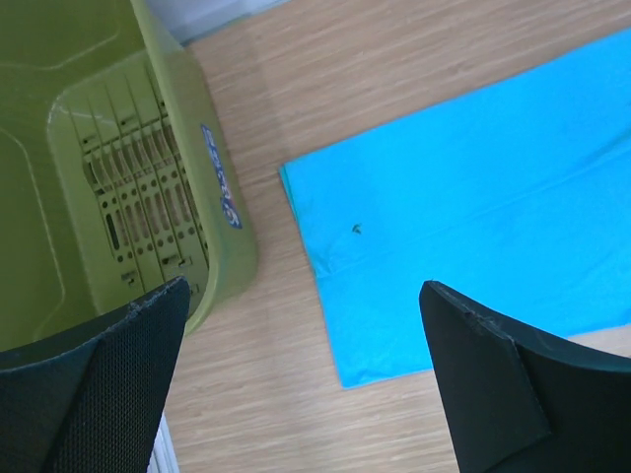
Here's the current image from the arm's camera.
Query: To end up at the blue sticker, should the turquoise cloth @ [491, 192] be nudged left or right?
Result: left
Query: i'm wondering: would 0.16 m forward leave the fingertips short of the blue sticker?
Result: Yes.
